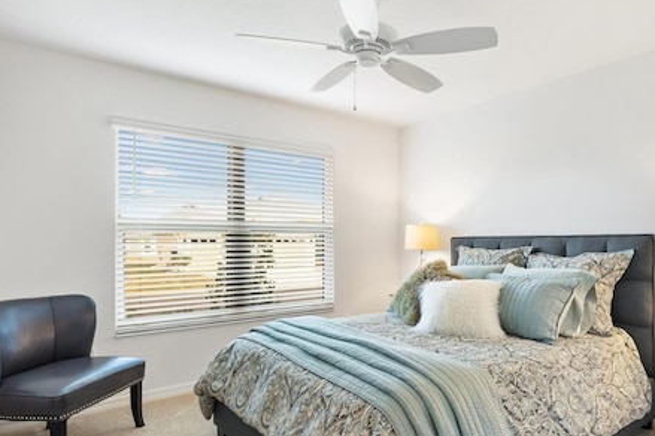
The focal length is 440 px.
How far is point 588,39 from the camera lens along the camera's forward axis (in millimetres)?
2706

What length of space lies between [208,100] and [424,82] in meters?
2.07

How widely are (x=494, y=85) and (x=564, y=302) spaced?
2047mm

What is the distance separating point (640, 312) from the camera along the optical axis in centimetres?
258

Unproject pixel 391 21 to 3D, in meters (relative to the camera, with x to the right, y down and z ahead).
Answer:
(0.39, -1.15, 2.63)

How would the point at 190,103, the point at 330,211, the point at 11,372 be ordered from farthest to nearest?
the point at 330,211 → the point at 190,103 → the point at 11,372

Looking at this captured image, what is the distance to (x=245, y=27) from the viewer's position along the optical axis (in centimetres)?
284

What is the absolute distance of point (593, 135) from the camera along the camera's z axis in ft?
10.3

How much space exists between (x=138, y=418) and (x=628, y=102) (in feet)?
13.1

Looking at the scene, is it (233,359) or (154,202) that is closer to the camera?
(233,359)

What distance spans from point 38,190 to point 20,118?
1.58 feet

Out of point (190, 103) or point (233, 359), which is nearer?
point (233, 359)

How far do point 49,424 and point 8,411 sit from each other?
22 cm

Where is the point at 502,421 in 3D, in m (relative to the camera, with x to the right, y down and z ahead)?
(0.70, 0.82, 1.63)

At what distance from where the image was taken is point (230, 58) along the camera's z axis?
3.32 m

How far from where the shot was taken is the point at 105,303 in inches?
136

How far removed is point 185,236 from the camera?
12.5 feet

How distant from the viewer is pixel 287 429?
6.19 feet

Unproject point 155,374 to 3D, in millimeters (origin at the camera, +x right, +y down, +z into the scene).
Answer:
(-1347, 1255, 3603)

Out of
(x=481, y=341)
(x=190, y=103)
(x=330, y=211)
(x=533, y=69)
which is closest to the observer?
(x=481, y=341)

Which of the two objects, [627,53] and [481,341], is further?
[627,53]

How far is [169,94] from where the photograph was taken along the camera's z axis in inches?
148

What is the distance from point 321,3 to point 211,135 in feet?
5.72
